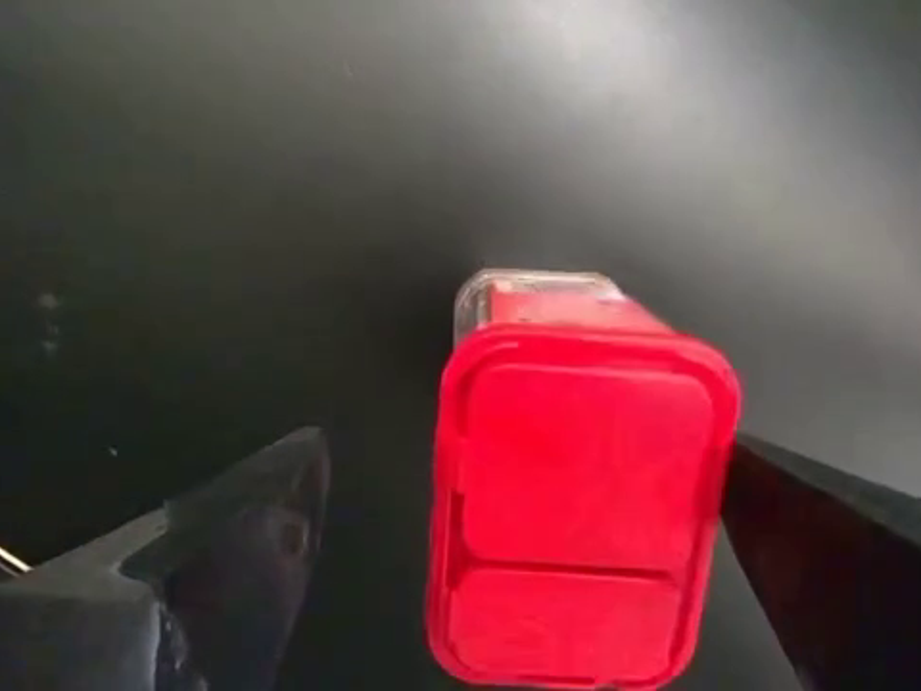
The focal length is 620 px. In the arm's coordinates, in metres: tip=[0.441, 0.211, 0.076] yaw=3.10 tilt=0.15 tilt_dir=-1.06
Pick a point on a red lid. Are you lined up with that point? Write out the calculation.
Red lid: at (582, 509)
Spot straight below the gripper: (525, 458)
Gap right in the picture ≈ 0.008 m
Gap up in the picture ≈ -0.003 m
Picture right, in the arm's axes = (cos(yaw), sin(yaw)) = (cos(3.10), sin(3.10)) = (-0.999, 0.042)
Picture up, in the arm's axes = (-sin(yaw), cos(yaw)) = (-0.042, -0.999)
Move = gap right * picture right + gap up * picture up = 0.008 * (-0.999, 0.042) + (-0.003) * (-0.042, -0.999) = (-0.008, 0.003) m
New position = tip + move = (0.441, 0.211) + (-0.008, 0.003) = (0.433, 0.214) m
Distance to move = sqrt((-0.008)^2 + 0.003^2) = 0.009 m
Lined up (within 0.02 m)? 0.009 < 0.02, so yes
